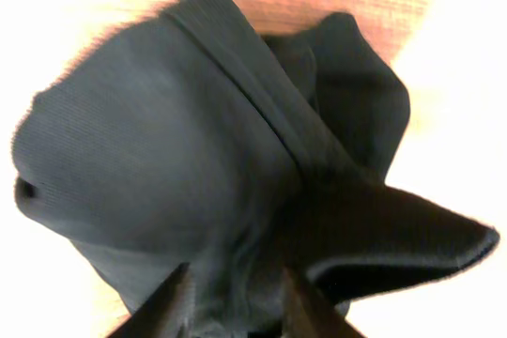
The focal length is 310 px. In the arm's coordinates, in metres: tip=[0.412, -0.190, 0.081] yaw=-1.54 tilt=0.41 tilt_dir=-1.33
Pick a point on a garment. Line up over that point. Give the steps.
Garment: pixel (206, 146)
Where the gripper would land: (184, 187)
Offset right in the picture ≈ 0.013 m
Offset up in the picture ≈ 0.021 m
Picture right, in the arm's axes = (cos(yaw), sin(yaw)) = (cos(-1.54), sin(-1.54)) = (0.031, -1.000)
Picture up, in the arm's axes = (-sin(yaw), cos(yaw)) = (1.000, 0.031)
Move = offset right · picture right + offset up · picture up = 0.013 · (0.031, -1.000) + 0.021 · (1.000, 0.031) = (0.021, -0.012) m
Goal = tip + move = (0.412, -0.190) + (0.021, -0.012) = (0.433, -0.202) m
Length of the move = √(0.021² + (-0.012)²) = 0.024 m
Lined up before the move (within 0.02 m)? 0.024 ≥ 0.02, so no
